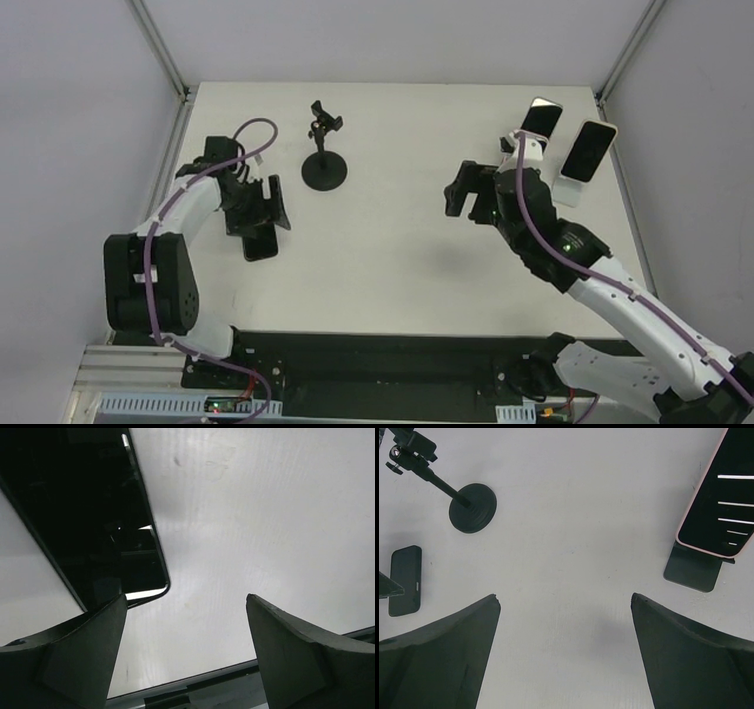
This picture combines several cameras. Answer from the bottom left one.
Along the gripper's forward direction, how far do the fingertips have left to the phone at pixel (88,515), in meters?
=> 0.038
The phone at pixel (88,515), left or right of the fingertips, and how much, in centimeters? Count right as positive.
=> -6.3
